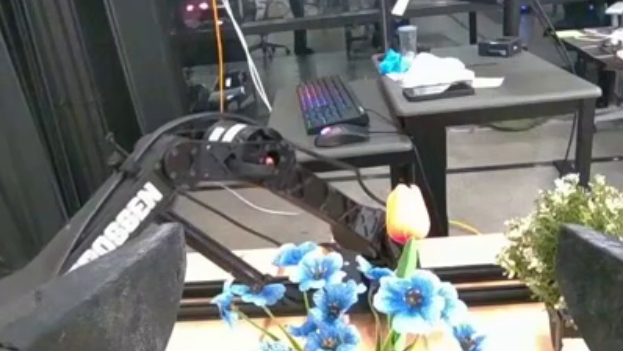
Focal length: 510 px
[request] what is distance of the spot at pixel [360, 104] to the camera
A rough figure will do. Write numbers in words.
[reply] One hundred thirty-six centimetres.
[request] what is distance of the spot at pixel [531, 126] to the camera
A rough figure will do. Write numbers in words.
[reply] Three hundred fifty-one centimetres.
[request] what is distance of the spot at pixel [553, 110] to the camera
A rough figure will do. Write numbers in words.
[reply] One hundred eight centimetres.
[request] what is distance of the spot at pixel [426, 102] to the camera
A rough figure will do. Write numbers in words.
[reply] One hundred thirteen centimetres.
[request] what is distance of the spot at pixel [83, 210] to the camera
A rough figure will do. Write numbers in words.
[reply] Forty-one centimetres.
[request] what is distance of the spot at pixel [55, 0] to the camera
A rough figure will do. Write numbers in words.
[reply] Sixty centimetres.
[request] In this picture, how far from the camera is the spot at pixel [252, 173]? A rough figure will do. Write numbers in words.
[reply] Forty-eight centimetres.
